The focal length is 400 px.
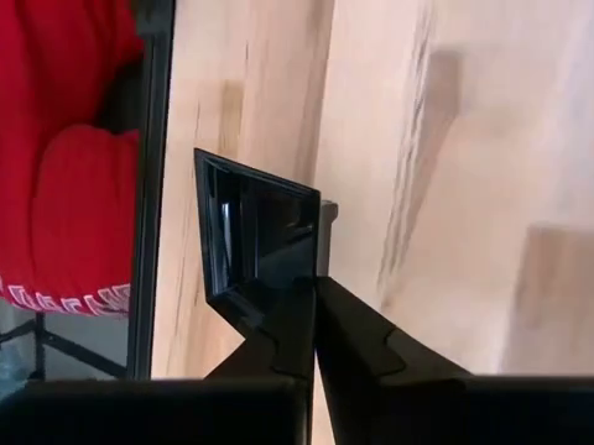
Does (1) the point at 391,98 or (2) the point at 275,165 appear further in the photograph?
(2) the point at 275,165

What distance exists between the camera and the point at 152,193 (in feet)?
0.769

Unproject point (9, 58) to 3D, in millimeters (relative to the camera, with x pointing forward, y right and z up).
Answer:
(435, -326, 186)

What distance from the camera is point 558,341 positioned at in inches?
5.84

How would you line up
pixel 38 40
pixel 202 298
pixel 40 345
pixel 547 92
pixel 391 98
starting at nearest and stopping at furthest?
pixel 547 92, pixel 391 98, pixel 202 298, pixel 38 40, pixel 40 345

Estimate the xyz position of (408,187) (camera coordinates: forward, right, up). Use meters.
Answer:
(0.169, 0.046, 0.015)

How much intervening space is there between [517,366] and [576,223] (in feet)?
0.188

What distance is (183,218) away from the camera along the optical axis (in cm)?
22.6

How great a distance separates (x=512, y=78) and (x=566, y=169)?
38 mm

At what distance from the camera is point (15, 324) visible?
74.95 inches

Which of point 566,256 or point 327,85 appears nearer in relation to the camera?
point 566,256

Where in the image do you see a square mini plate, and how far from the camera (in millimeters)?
[254, 241], 137 millimeters

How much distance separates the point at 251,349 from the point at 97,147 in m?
0.472

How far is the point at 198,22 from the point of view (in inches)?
8.36

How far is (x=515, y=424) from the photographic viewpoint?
0.120 ft

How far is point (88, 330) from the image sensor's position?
162.6cm

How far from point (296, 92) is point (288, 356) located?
0.494 feet

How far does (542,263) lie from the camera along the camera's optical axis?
0.489ft
